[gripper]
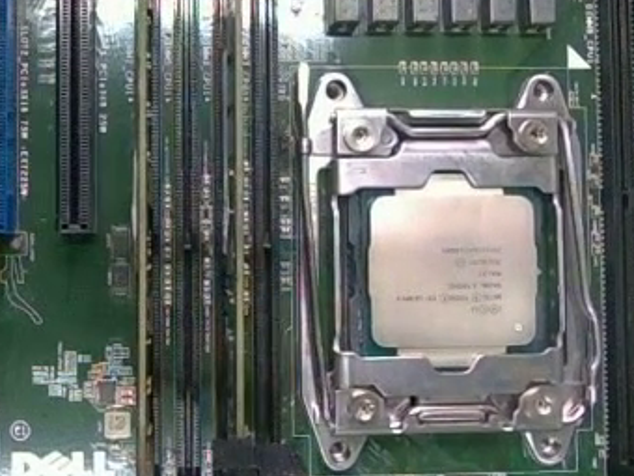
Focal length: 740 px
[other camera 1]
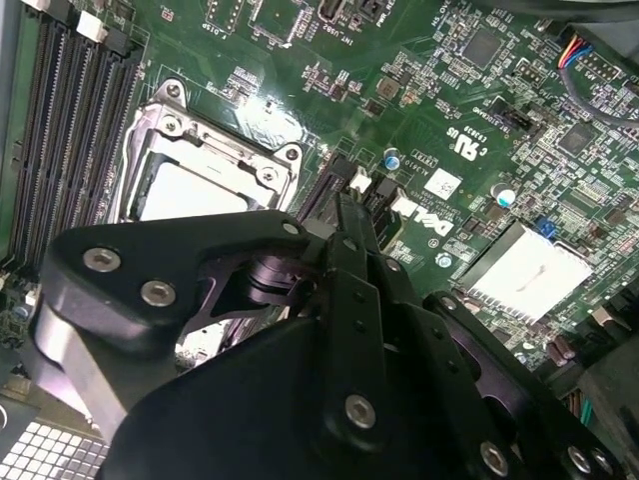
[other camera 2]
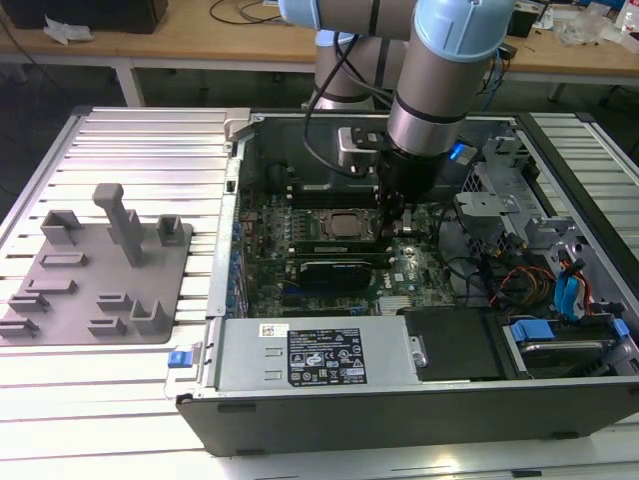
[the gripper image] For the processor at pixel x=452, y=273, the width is 44 mm.
